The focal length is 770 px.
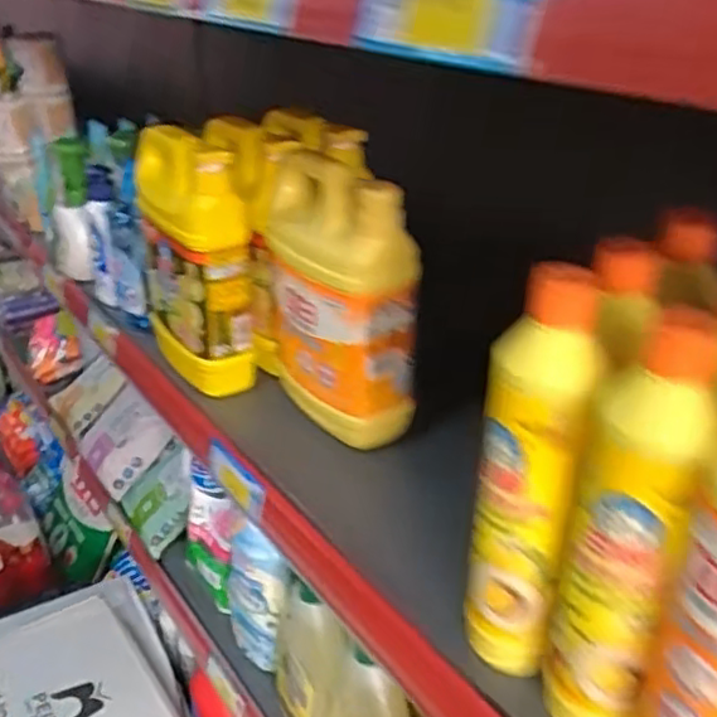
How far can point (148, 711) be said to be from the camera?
105.6cm

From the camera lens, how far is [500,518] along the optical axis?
40.8 cm

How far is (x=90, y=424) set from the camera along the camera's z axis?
1307 millimetres

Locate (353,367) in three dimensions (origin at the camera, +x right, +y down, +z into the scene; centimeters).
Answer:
(-0.4, 0.7, 59.9)

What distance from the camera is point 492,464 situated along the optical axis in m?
0.40

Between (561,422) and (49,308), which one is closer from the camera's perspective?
(561,422)

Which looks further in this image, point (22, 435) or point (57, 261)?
point (22, 435)

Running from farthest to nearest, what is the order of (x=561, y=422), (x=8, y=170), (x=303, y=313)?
(x=8, y=170) → (x=303, y=313) → (x=561, y=422)

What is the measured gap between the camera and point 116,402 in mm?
1272

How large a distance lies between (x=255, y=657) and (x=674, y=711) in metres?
0.65

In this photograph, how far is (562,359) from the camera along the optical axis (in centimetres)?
35.7

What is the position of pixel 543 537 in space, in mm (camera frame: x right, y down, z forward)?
(95, 92, 396)

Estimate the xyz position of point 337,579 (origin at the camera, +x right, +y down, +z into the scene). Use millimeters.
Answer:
(-15, 155, 535)

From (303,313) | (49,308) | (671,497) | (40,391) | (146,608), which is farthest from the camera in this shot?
(49,308)

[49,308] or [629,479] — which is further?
[49,308]

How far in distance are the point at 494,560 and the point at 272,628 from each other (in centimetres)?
50.5

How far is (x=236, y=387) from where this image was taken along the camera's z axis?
71.9cm

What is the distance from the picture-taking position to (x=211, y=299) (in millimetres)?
673

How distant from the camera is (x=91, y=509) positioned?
5.144ft

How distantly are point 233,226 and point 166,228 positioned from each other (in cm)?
6.1

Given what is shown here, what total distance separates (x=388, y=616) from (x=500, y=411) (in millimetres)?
188

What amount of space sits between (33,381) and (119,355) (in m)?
0.76

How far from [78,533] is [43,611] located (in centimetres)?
32.2
